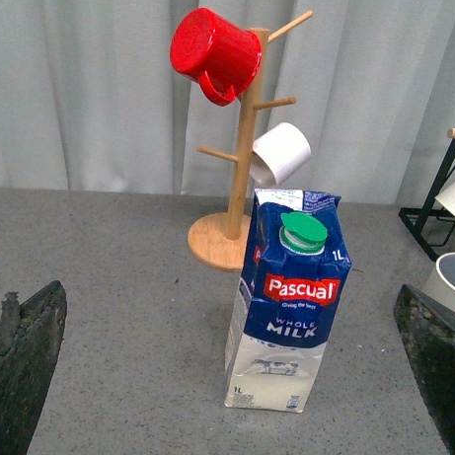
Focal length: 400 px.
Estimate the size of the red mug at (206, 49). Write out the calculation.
Real size: about 9.4 cm
Edge pixels: (177, 30), (252, 80)
Size in the image = sqrt((252 - 177)^2 + (80 - 30)^2) = 90 px
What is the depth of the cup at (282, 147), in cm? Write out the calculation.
Real size: about 8.7 cm
Edge pixels: (251, 176), (301, 132)
Size in the image = sqrt((301 - 251)^2 + (176 - 132)^2) = 67 px
Distance from the camera = focal length * real size / size in the image = 400 * 8.7 / 67 = 51.9 cm
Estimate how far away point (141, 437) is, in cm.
34.6
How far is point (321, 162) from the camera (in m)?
0.682
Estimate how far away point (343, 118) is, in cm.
63.6
